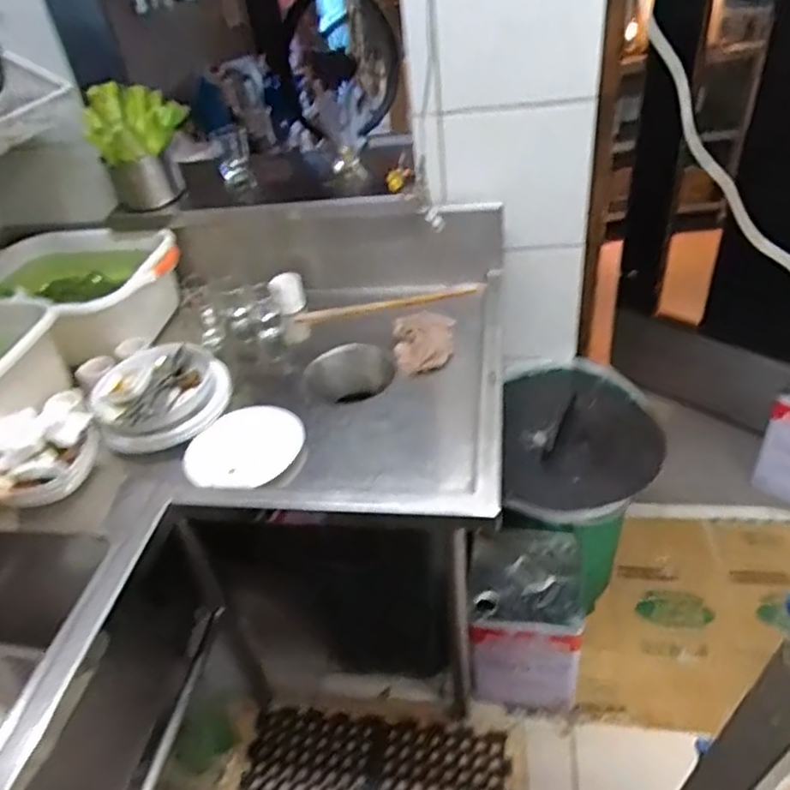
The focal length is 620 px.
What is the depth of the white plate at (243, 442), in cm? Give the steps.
Edges: (187, 447), (303, 447)
True size ≈ 19.5 cm
Size in the image = 303 - 187 = 116 px
Depth = focal length · true size / size in the image = 620 · 19.5 / 116 = 104.2 cm
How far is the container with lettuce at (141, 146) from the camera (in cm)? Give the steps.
Edges: (136, 84), (136, 212)
True size ≈ 27.8 cm
Size in the image = 212 - 84 = 128 px
Depth = focal length · true size / size in the image = 620 · 27.8 / 128 = 134.7 cm
